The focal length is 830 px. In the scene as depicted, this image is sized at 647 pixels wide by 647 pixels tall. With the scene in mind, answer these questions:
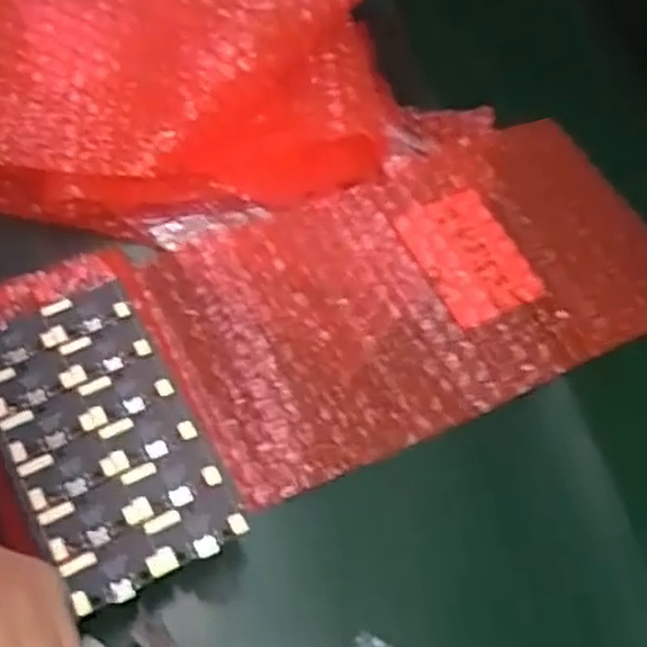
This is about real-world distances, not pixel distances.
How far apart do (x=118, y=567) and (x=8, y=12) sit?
31.5 centimetres

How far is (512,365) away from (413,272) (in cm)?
6.7

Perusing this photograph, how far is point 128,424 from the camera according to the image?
1.143ft

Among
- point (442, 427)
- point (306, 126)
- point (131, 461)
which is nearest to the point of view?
point (131, 461)

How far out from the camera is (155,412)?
0.353m

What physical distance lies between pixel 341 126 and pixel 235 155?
58mm

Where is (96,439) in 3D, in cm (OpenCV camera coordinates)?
(-9.6, 4.9, 34.2)

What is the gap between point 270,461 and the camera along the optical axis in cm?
37.4

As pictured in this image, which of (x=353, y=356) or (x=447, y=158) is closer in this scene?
(x=353, y=356)

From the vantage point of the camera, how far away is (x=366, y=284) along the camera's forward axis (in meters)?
0.431

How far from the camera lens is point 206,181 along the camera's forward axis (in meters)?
0.439

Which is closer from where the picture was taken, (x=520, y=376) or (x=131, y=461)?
(x=131, y=461)

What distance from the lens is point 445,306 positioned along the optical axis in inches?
16.85

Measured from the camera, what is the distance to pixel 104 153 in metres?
0.418

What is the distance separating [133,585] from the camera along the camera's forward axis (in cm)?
31.4

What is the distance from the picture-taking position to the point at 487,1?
55.33 inches

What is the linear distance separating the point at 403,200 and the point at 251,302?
0.106 m

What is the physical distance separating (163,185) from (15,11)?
0.452 ft

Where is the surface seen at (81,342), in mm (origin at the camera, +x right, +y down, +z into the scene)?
(-109, 9, 365)

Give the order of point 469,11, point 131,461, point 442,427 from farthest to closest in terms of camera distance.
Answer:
point 469,11, point 442,427, point 131,461

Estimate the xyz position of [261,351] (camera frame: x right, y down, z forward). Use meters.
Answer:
(-0.030, 0.013, 0.398)

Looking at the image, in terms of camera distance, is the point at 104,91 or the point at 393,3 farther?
the point at 393,3

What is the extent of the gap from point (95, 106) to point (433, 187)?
18.8 cm
